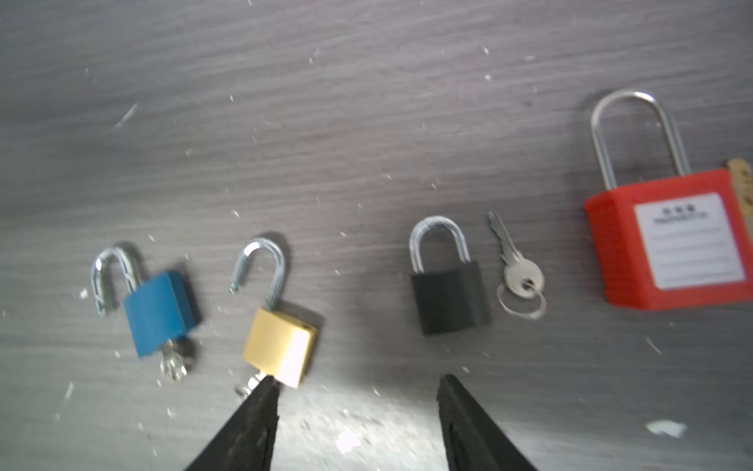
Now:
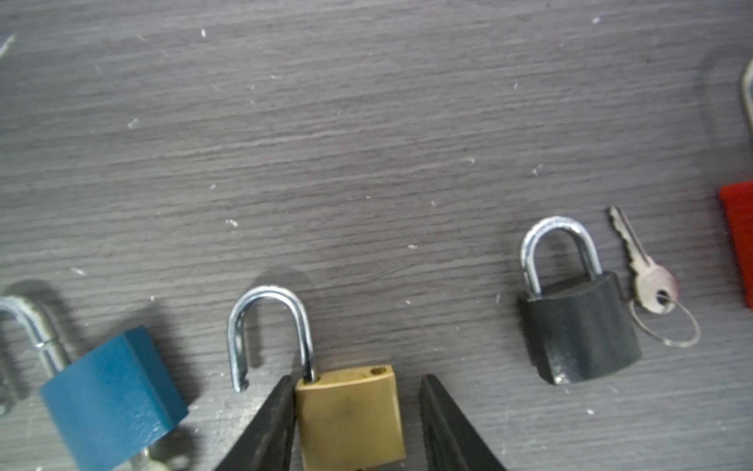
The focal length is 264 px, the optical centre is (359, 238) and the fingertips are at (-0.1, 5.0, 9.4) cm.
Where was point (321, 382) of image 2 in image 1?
[273, 313]
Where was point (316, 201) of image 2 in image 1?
[284, 201]
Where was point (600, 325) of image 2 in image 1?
[459, 296]
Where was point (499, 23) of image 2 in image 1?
[415, 82]
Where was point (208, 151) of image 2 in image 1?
[226, 168]
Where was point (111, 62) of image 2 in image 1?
[181, 117]
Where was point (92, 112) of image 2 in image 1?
[169, 146]
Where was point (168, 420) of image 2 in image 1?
[183, 326]
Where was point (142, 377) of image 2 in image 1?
[173, 298]
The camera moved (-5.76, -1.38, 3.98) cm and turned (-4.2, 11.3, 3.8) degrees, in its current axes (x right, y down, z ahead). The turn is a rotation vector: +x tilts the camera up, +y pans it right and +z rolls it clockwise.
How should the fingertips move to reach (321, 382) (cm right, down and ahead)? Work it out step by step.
Match in image 1: (273, 313)
Lens distortion: small
With the camera's turn undone = (273, 313) rotated by (4.2, -11.3, -3.8) degrees = (218, 306)
Shift in x = 218 - 321 = -103 px
Pixels from centre = 218 - 359 = -141 px
Depth = (focal length * move right - pixels from centre * move ahead) / shift = (264 * (-5.76) - (-141) * 3.98) / (-103) = (-1520.64 - (-561.18)) / (-103) = -959.46 / (-103) = 9.3 cm
Right of the camera: about -1.3 cm
Down from the camera: about 4.7 cm
From the fingertips = (right, down, depth) - fingertips = (-1.3, 4.7, 9.3) - (-0.1, 5.0, 9.4) = (-1.2, -0.3, -0.1) cm
Between the fingers? yes
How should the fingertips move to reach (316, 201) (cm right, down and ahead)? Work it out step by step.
Match in image 1: (284, 201)
Lens distortion: small
With the camera's turn undone = (284, 201) rotated by (4.2, -11.3, -3.8) degrees = (219, 184)
Shift in x = 219 - 316 = -97 px
Pixels from centre = 219 - 359 = -140 px
Depth = (focal length * move right - pixels from centre * move ahead) / shift = (264 * (-5.76) - (-140) * 3.98) / (-97) = (-1520.64 - (-557.2)) / (-97) = -963.44 / (-97) = 9.9 cm
Right of the camera = (x - centre x) * depth / focal length = (316 - 359) * 9.9 / 264 = -1.6 cm
Down from the camera = (y - centre y) * depth / focal length = (201 - 238) * 9.9 / 264 = -1.4 cm
From the fingertips = (right, down, depth) - fingertips = (-1.6, -1.4, 9.9) - (-0.1, 5.0, 9.4) = (-1.5, -6.4, 0.5) cm
Between the fingers? no
